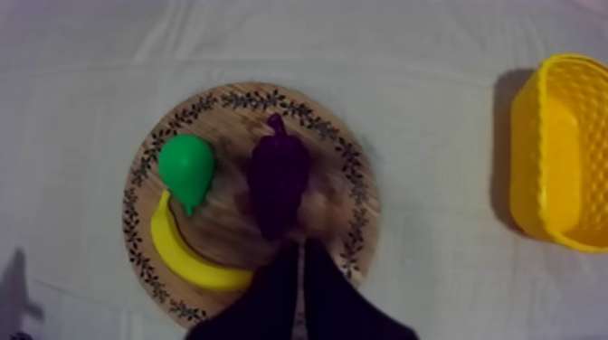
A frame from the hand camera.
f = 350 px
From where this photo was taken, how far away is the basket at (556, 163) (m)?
0.389 m

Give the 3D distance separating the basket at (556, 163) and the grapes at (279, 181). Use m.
0.362 m

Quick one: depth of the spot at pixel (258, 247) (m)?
0.383 m

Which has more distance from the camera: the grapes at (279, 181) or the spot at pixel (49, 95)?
the spot at pixel (49, 95)

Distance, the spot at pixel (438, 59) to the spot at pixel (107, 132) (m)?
0.443 m

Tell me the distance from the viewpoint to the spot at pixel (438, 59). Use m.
0.412 m

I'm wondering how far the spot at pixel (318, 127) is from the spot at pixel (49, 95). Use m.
0.420 m

